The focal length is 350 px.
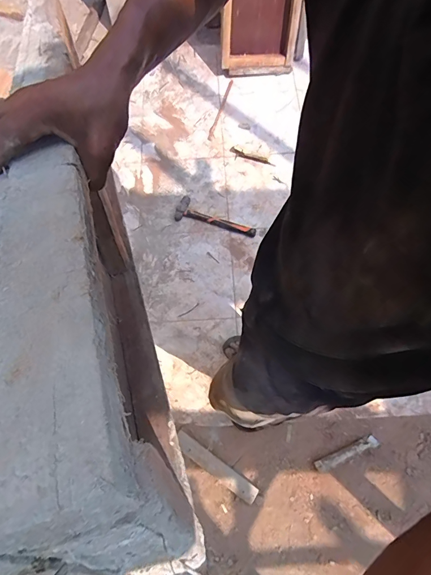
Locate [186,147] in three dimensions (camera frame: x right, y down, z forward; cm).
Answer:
(-14.1, -69.1, 173.4)

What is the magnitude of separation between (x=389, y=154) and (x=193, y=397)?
1.23 metres

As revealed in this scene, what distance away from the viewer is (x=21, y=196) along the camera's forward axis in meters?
0.26

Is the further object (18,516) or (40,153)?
(40,153)

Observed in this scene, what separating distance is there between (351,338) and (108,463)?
0.26 metres

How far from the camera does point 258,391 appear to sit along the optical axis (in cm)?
56.8

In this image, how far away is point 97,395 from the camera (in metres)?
0.15

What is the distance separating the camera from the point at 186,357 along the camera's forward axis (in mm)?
1340

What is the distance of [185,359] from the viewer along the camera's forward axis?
134.2cm

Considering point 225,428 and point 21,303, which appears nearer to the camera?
point 21,303

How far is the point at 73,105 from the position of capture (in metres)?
0.30

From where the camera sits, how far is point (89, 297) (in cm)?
19.3

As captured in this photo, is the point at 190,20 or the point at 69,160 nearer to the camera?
the point at 69,160

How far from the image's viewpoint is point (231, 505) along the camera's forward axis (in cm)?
118.4

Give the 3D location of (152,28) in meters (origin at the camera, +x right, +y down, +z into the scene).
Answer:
(-0.060, -0.248, 0.335)

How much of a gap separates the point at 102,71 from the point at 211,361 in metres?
1.14

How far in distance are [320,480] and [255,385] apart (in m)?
0.86

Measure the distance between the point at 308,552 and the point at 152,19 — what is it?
55.39 inches

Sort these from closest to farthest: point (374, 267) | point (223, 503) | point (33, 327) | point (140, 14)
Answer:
point (33, 327), point (374, 267), point (140, 14), point (223, 503)

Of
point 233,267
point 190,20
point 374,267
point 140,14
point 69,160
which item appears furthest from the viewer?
point 233,267

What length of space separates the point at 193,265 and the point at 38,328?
1.34m

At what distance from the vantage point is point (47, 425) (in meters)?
0.15

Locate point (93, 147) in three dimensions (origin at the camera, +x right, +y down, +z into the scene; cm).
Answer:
(-11.0, -12.6, 31.8)
